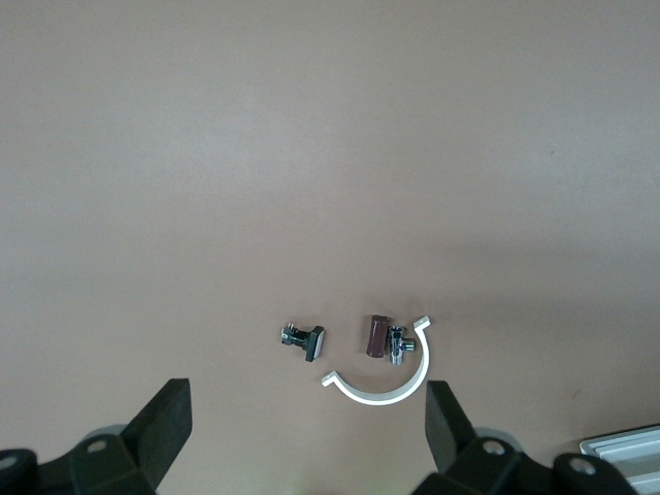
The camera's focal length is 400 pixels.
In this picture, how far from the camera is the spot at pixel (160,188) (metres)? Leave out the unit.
0.627
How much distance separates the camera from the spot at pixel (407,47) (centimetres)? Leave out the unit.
56.9
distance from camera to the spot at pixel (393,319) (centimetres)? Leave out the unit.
63.4
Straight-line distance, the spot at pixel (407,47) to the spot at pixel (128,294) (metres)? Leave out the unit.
0.583
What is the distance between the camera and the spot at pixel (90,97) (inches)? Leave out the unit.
24.1
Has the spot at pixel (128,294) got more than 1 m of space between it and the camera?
No
